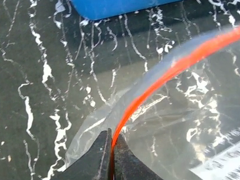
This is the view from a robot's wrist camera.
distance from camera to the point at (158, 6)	0.42 m
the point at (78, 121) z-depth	0.36 m
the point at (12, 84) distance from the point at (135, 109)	0.19 m
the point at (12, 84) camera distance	0.37 m
